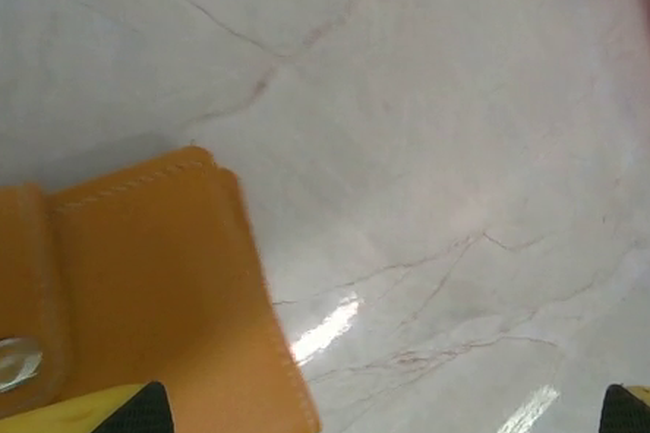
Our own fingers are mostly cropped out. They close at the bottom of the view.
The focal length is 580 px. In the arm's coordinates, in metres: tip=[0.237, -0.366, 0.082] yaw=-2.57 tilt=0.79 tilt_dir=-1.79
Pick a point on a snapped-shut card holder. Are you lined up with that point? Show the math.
Snapped-shut card holder: pixel (111, 285)
Spot straight below the gripper: (258, 362)
Error right in the picture ≈ -0.032 m
Error up in the picture ≈ 0.018 m
Picture right, in the arm's axes = (cos(yaw), sin(yaw)) = (cos(-2.57), sin(-2.57)) = (-0.841, -0.541)
Picture up, in the arm's axes = (-sin(yaw), cos(yaw)) = (0.541, -0.841)
Move = error right × picture right + error up × picture up = -0.032 × (-0.841, -0.541) + 0.018 × (0.541, -0.841) = (0.037, 0.002) m
Target = tip + move = (0.237, -0.366) + (0.037, 0.002) = (0.274, -0.364) m
Length of the move = √(0.037² + 0.002²) = 0.037 m
Lined up (within 0.02 m)? 0.037 ≥ 0.02, so no
